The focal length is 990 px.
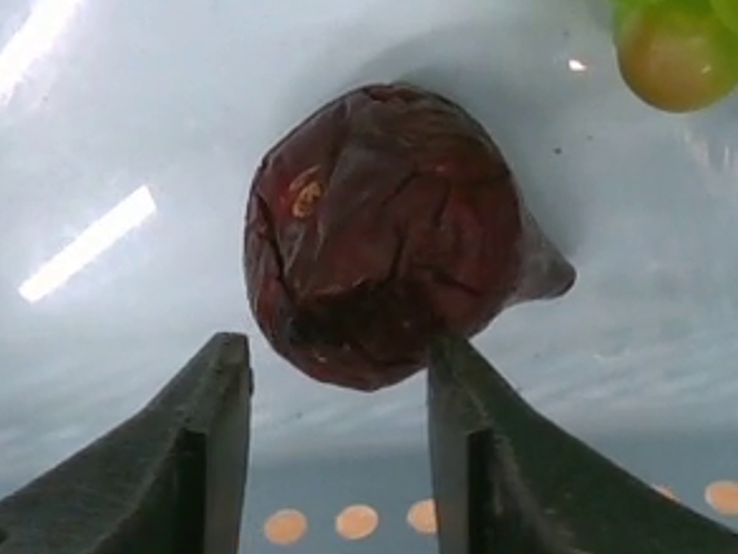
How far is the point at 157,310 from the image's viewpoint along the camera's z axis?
20.2 centimetres

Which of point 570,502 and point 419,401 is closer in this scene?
point 570,502

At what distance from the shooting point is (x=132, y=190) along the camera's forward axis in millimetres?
189

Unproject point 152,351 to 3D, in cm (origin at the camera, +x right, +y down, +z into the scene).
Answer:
(-4.5, 1.5, 20.7)

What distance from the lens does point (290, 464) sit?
21.8 cm

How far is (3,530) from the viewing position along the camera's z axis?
0.252 ft

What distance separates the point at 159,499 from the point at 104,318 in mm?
124

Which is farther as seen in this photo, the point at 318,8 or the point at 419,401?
the point at 419,401

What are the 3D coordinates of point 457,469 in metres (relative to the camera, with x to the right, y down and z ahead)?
(0.009, 0.019, 0.100)

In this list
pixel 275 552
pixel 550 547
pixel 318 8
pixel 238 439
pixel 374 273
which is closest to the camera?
pixel 550 547

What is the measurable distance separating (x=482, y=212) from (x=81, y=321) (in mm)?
94

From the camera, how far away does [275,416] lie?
21.5cm

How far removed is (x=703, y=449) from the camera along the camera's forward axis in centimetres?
20.8

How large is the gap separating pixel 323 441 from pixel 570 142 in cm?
8.4

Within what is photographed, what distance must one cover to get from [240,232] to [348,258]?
0.164 ft

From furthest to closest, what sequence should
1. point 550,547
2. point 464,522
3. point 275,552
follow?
point 275,552
point 464,522
point 550,547

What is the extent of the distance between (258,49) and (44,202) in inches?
2.10

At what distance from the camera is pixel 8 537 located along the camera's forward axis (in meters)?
0.074

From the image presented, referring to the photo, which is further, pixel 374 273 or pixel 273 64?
pixel 273 64

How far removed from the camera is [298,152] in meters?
0.158

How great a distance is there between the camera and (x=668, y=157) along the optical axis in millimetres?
182

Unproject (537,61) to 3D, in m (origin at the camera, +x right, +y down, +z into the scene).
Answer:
(0.030, -0.038, 0.173)

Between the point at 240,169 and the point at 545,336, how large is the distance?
0.070 meters
